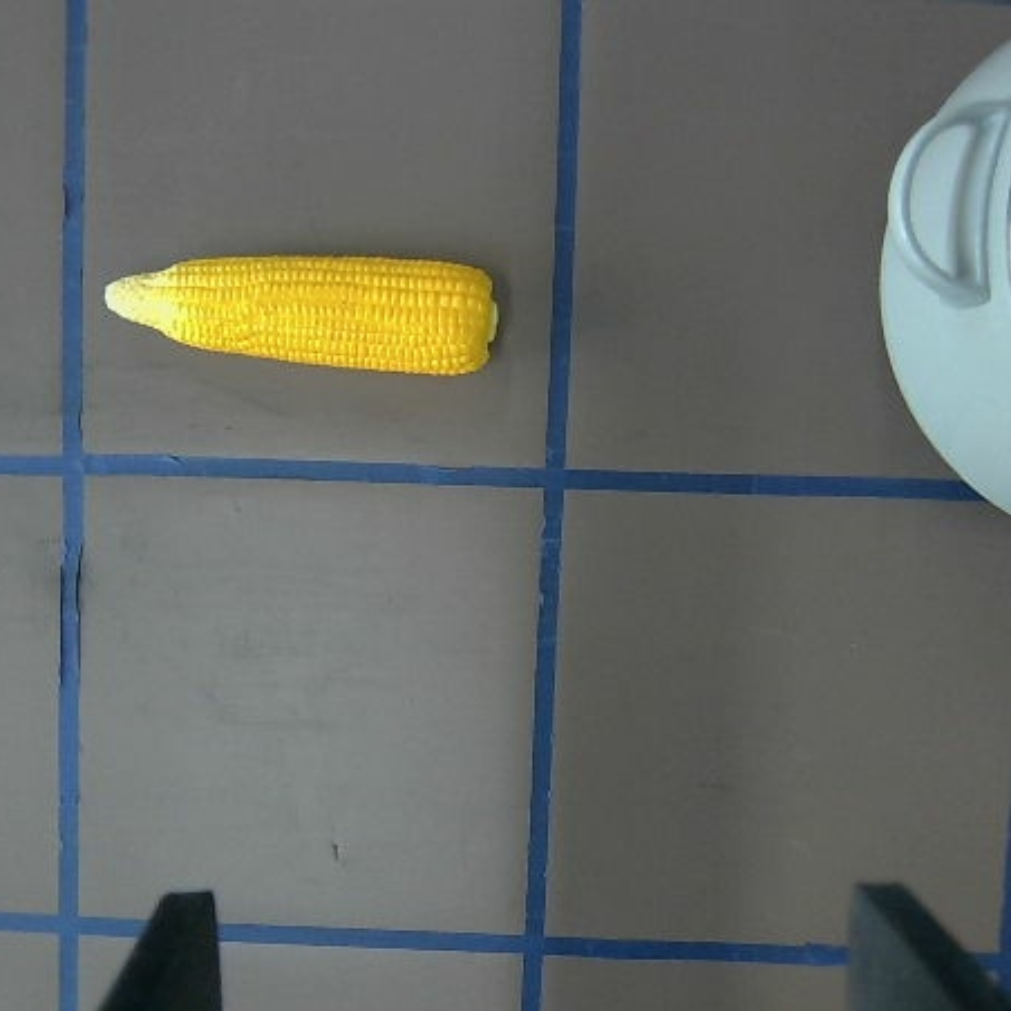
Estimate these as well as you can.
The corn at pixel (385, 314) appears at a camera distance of 46.2 cm.
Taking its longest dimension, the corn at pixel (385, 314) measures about 18.4 cm.
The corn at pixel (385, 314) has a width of 4.7 cm.
